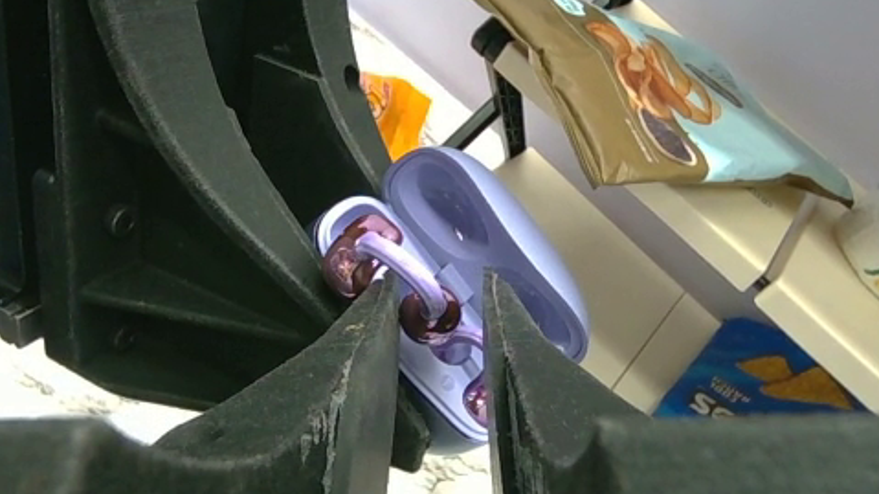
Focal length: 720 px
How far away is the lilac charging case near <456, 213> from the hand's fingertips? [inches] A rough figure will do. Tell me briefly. roughly 1 in
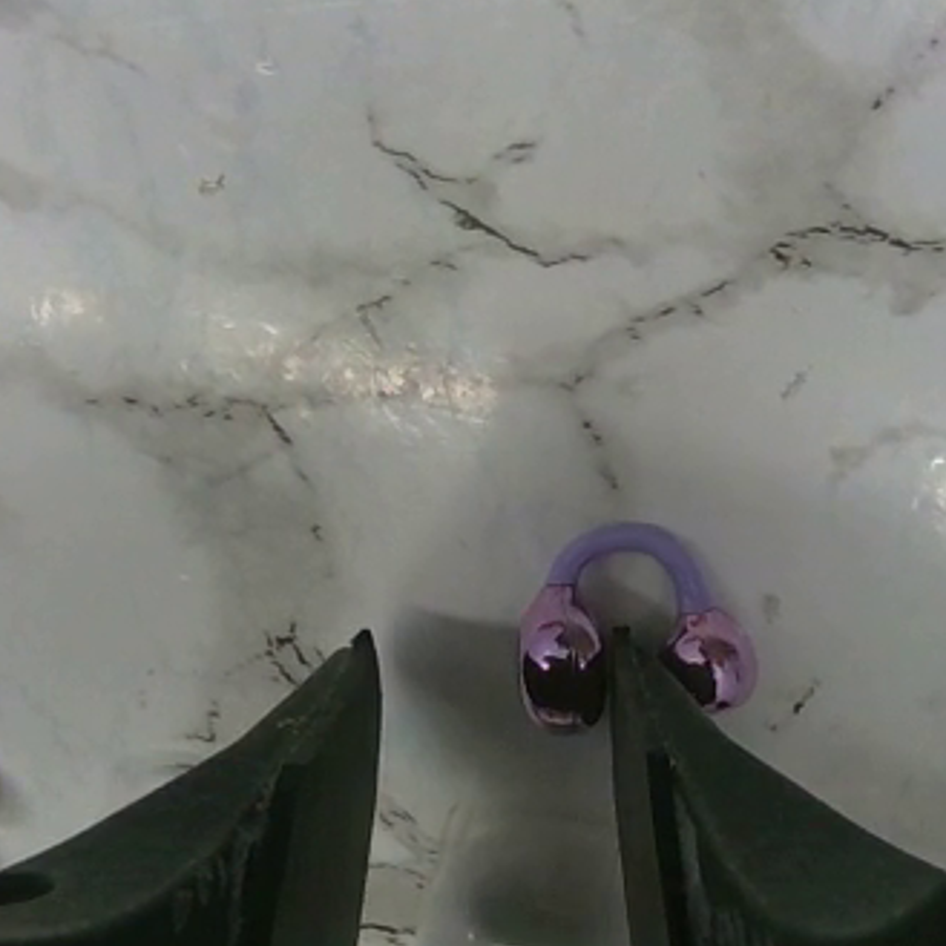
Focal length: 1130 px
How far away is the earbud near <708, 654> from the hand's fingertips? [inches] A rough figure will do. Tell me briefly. roughly 1 in
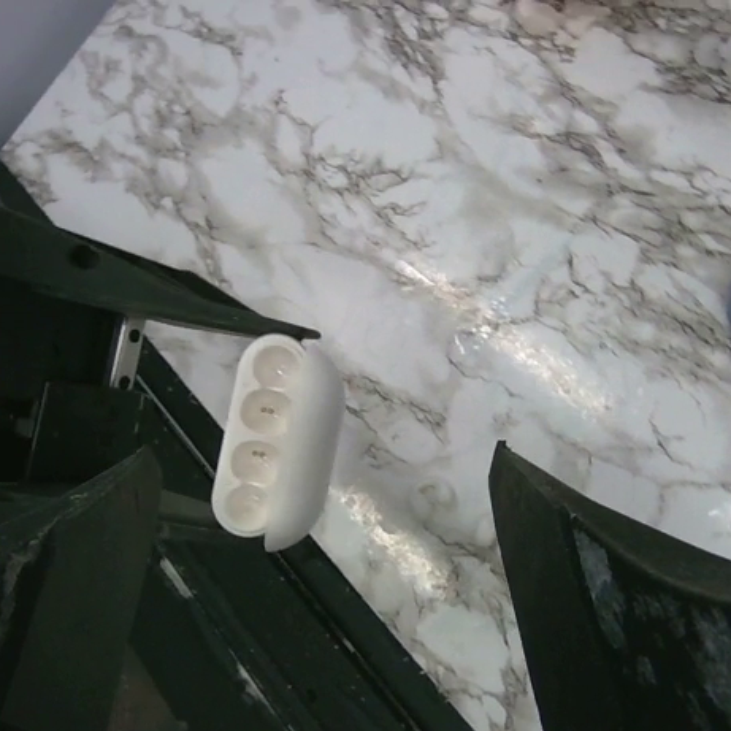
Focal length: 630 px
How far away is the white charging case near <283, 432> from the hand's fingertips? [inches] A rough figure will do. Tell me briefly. roughly 2 in
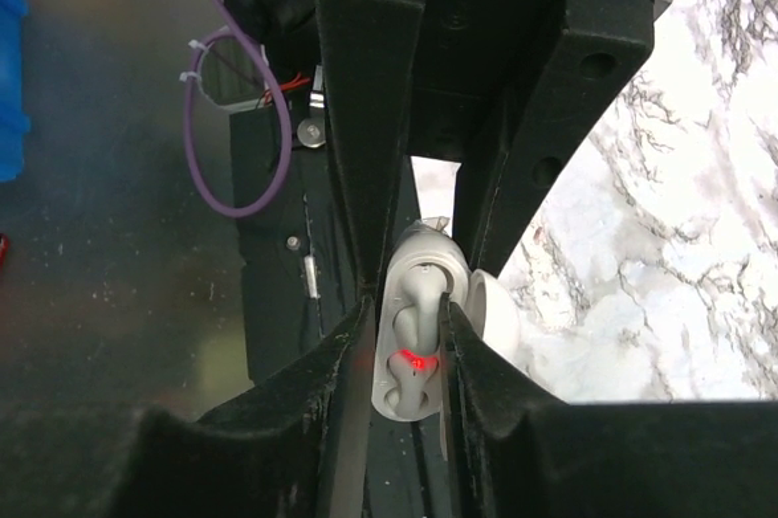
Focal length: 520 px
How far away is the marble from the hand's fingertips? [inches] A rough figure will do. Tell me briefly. roughly 13 in
